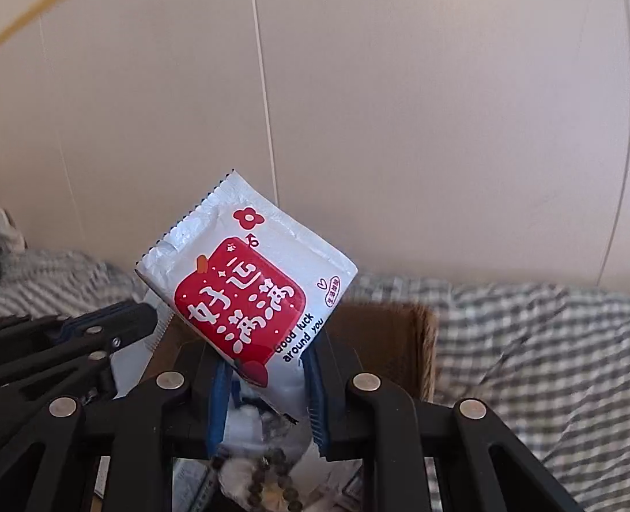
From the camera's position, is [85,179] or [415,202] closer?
[415,202]

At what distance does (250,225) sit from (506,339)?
0.340m

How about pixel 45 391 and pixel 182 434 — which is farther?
pixel 45 391

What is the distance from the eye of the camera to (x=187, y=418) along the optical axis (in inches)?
2.72

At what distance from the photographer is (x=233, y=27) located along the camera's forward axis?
32.3 cm

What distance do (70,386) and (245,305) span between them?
74 millimetres

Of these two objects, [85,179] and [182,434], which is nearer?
[182,434]

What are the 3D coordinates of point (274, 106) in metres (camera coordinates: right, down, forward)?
(-0.043, -0.165, 0.368)

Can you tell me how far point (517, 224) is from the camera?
338 millimetres

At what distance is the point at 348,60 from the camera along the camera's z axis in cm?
32.3

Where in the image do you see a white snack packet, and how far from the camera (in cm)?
[250,285], 9.7 cm

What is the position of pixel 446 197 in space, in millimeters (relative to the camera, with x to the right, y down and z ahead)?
(148, -62, 373)

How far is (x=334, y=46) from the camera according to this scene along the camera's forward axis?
31.7cm

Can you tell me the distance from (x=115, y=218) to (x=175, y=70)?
0.273m

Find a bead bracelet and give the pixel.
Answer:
[276, 486]

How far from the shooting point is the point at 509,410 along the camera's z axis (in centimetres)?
31.0

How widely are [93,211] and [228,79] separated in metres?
0.350

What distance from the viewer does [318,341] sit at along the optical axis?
101 mm

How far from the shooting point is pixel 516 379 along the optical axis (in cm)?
32.1
